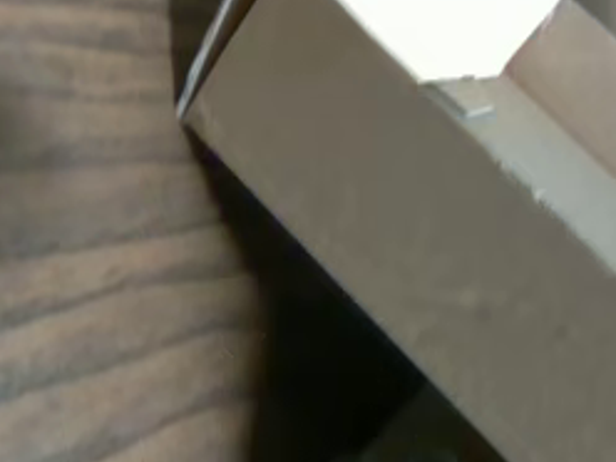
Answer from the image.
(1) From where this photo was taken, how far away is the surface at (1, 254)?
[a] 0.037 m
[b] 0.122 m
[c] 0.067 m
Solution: b
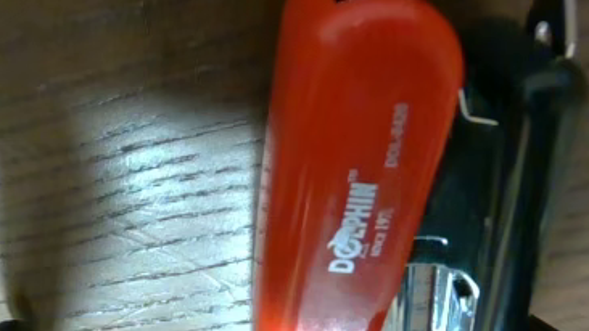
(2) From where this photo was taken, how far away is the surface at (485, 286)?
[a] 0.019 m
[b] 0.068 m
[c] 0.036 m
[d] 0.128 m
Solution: b
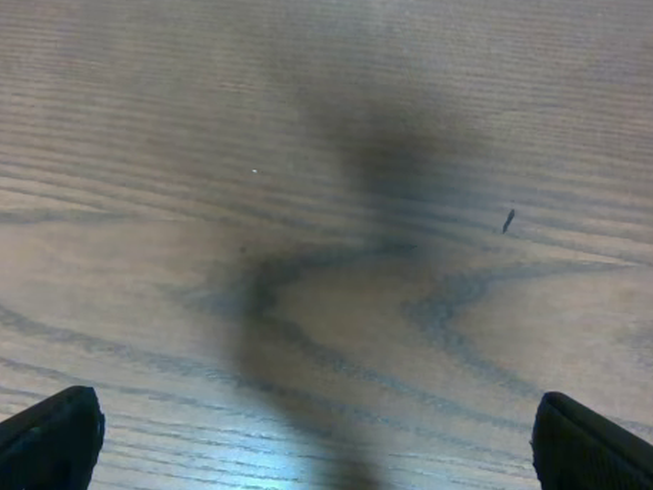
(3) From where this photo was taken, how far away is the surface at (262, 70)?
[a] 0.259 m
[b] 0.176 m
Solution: a
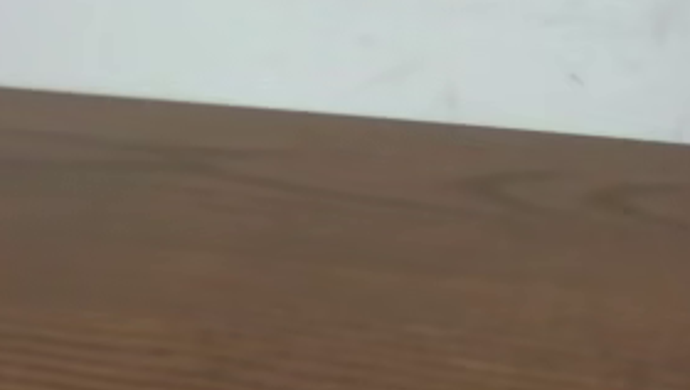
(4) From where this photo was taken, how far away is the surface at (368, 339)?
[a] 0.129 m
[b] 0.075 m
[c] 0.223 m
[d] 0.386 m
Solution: d
